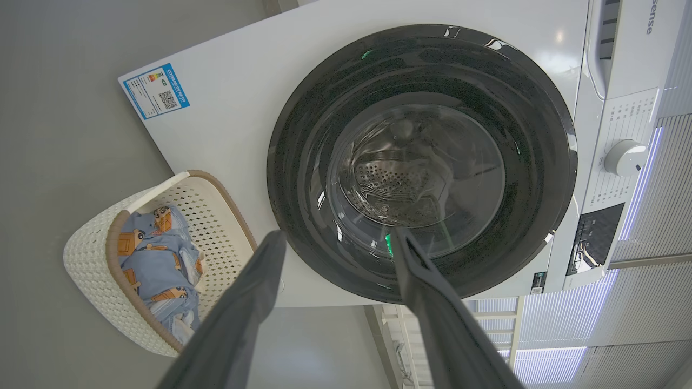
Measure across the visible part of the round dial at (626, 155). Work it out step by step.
Physical size ~ 5.5 cm
Edges: (619, 176), (632, 139)
Size in pixels = sqrt((632 - 619)**2 + (176 - 139)**2) = 39 px
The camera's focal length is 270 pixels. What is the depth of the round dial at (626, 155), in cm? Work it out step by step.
Distance = focal length * physical size / size in pixels = 270 * 5.5 / 39 = 38.1 cm
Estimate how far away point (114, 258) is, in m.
0.29
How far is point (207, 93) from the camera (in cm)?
40.3
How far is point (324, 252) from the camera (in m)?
0.50
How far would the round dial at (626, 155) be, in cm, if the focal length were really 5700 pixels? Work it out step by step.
Distance = focal length * physical size / size in pixels = 5700 * 5.5 / 39 = 803.8 cm
